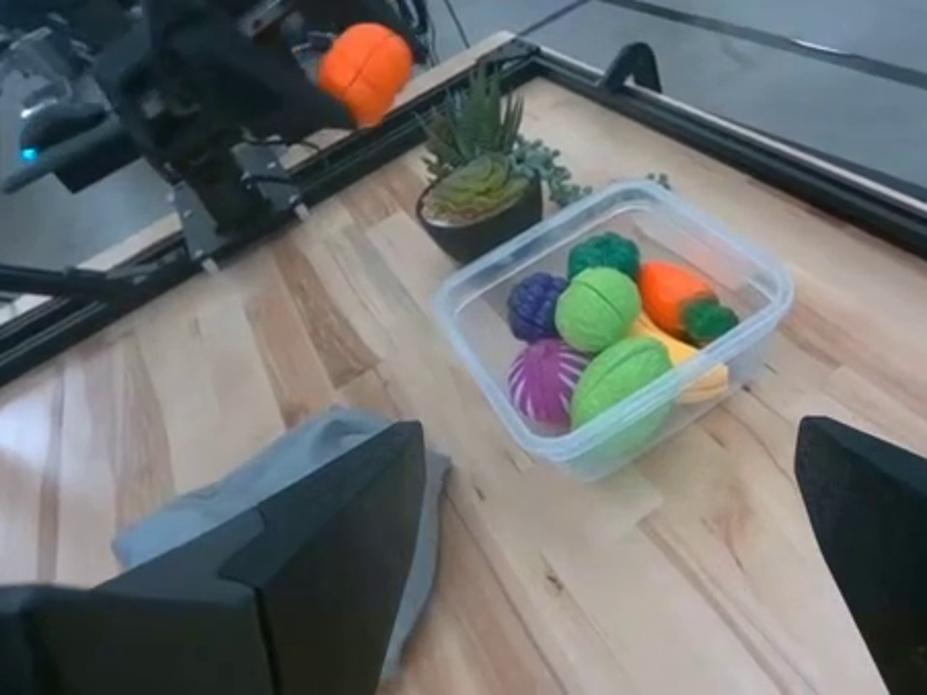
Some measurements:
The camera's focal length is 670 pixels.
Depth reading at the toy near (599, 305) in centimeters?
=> 37.2 centimeters.
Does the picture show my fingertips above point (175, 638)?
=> Yes.
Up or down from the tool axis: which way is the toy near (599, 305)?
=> Down.
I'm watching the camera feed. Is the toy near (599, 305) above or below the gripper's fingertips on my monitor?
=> Above.
